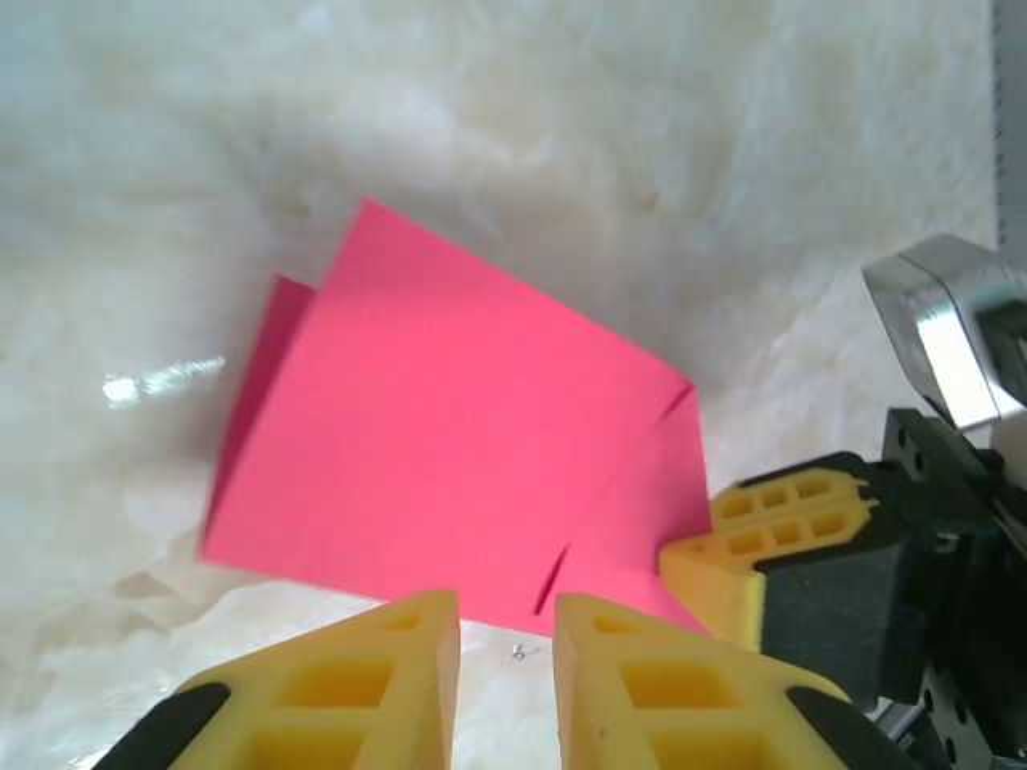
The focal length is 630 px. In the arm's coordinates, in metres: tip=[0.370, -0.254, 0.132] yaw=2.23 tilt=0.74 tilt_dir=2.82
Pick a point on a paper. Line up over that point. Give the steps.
Paper: pixel (434, 433)
Spot straight below the gripper: (328, 517)
Error right in the image ~ 0.021 m
Error up in the image ~ 0.020 m
Image right, in the arm's axes = (cos(yaw), sin(yaw)) = (cos(2.23), sin(2.23)) = (-0.612, 0.790)
Image up, in the arm's axes = (-sin(yaw), cos(yaw)) = (-0.790, -0.612)
Move = error right * image right + error up * image up = 0.021 * (-0.612, 0.790) + 0.020 * (-0.790, -0.612) = (-0.029, 0.004) m
Goal = tip + move = (0.370, -0.254) + (-0.029, 0.004) = (0.341, -0.250) m
Length of the move = sqrt((-0.029)**2 + 0.004**2) = 0.029 m
Lined up already (within 0.02 m)? 0.029 >= 0.02, so no
